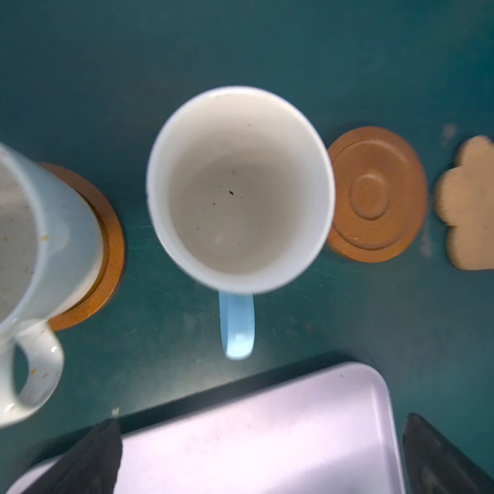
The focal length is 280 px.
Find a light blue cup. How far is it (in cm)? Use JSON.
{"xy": [241, 187], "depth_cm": 22.0}
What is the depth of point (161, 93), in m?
0.21
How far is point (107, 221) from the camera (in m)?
0.20
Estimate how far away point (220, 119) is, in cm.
12.9
